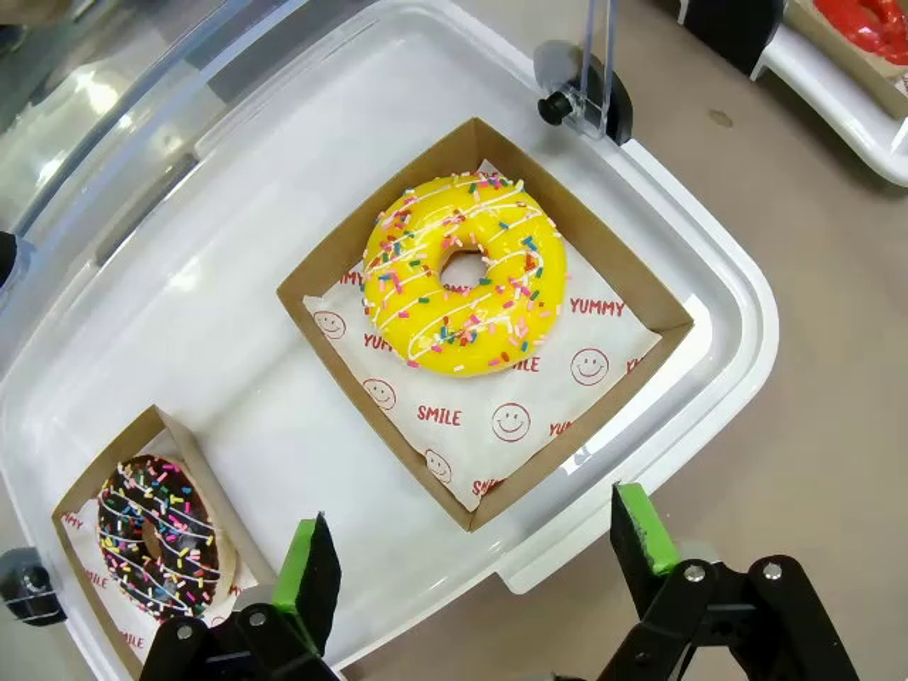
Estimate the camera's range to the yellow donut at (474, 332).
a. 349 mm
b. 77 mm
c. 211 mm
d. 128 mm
c.
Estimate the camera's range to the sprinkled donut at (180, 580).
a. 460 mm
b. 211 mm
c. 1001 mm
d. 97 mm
b.
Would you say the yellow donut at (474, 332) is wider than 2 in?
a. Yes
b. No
a.
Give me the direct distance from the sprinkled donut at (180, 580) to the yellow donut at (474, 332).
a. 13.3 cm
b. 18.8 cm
b.
